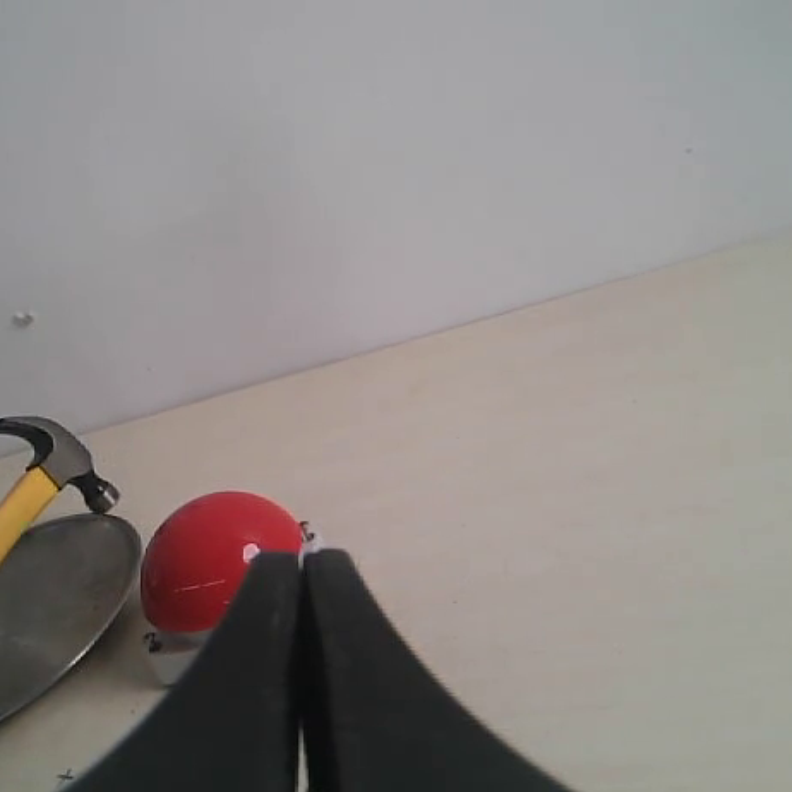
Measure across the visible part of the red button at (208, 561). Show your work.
Physical span ~ 9.0 cm
Edges: (147, 622), (270, 500)
Span in pixels = sqrt((270 - 147)**2 + (622 - 500)**2) = 173 px
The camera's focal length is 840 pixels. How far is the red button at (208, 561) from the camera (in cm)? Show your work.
Distance = focal length * physical span / span in pixels = 840 * 9.0 / 173 = 43.7 cm
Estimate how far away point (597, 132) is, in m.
0.600
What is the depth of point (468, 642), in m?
0.394
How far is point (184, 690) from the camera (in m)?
0.081
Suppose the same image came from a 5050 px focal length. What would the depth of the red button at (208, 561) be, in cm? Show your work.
Distance = focal length * physical span / span in pixels = 5050 * 9.0 / 173 = 262.7 cm
